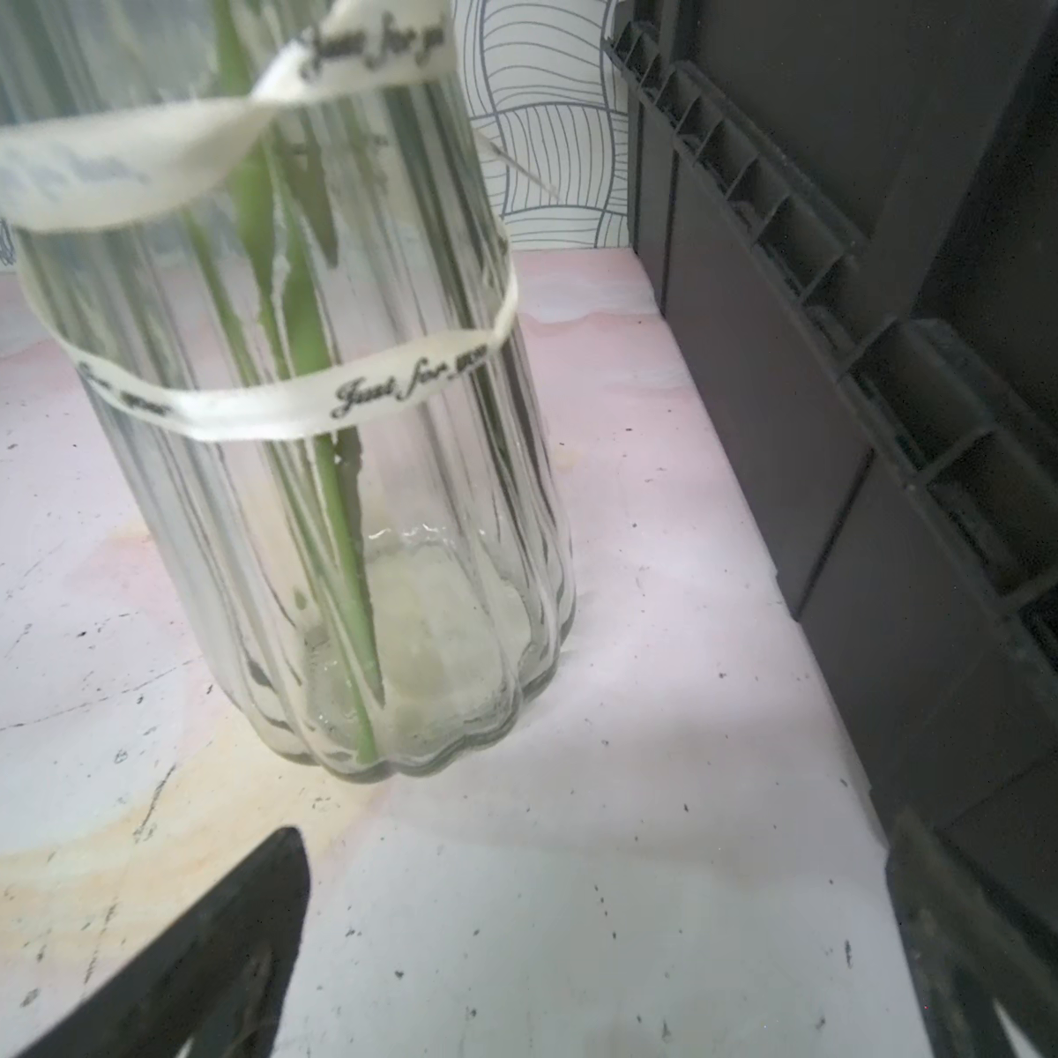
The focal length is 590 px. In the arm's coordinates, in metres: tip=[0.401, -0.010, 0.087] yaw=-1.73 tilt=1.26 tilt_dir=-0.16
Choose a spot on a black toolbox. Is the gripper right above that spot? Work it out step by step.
Black toolbox: at (1042, 251)
Where the gripper would land: (584, 960)
Error right in the picture: about 0.070 m
Error up in the picture: about 0.067 m
Picture right, in the arm's axes = (cos(yaw), sin(yaw)) = (cos(-1.73), sin(-1.73)) = (-0.159, -0.987)
Picture up, in the arm's axes = (-sin(yaw), cos(yaw)) = (0.987, -0.159)
Move = error right * picture right + error up * picture up = 0.070 * (-0.159, -0.987) + 0.067 * (0.987, -0.159) = (0.055, -0.080) m
Target = tip + move = (0.401, -0.010) + (0.055, -0.080) = (0.456, -0.090) m
Distance to move = sqrt(0.055^2 + (-0.080)^2) = 0.097 m
Lined up (within 0.02 m)? 0.097 >= 0.02, so no
